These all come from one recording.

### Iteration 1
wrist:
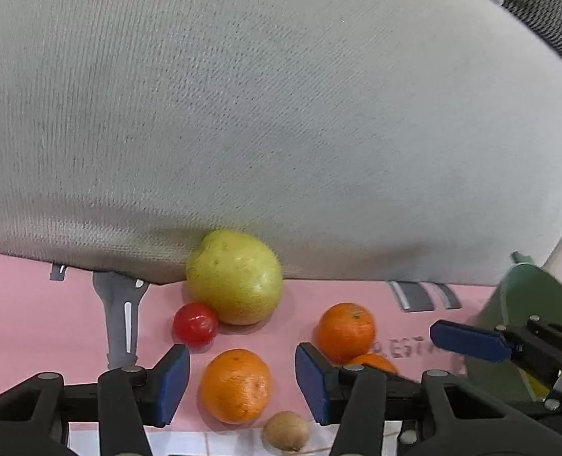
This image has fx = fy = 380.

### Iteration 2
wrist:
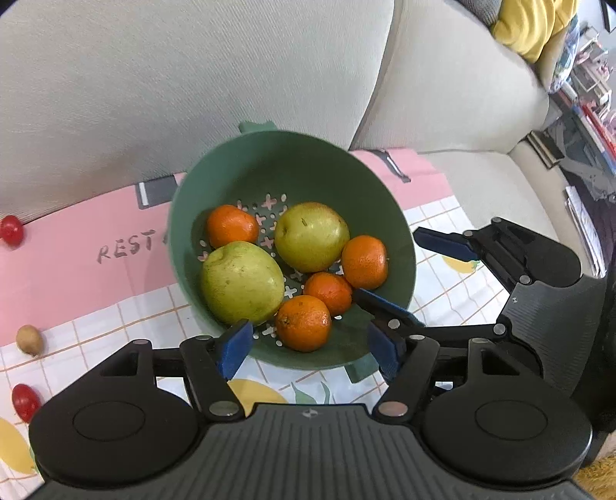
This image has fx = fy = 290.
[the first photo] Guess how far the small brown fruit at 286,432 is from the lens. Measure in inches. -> It's 8.0 inches away.
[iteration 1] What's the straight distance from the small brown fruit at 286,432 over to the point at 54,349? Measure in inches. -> Around 5.9 inches.
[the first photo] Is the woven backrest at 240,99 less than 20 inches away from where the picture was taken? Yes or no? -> Yes
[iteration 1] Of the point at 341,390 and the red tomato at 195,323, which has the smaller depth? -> The point at 341,390 is closer to the camera.
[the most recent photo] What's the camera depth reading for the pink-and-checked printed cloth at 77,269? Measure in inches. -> It's 7.8 inches away.
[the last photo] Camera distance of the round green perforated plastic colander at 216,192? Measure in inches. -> 9.5 inches from the camera.
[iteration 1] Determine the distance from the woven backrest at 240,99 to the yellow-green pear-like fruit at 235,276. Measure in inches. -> It's about 4.6 inches.
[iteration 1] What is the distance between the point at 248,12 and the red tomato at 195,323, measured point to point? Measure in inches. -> My estimate is 8.1 inches.
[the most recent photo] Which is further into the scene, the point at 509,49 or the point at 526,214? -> That's the point at 526,214.
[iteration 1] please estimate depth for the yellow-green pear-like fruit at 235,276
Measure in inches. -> Roughly 9.9 inches.
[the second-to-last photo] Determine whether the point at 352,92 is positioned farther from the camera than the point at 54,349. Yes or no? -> Yes
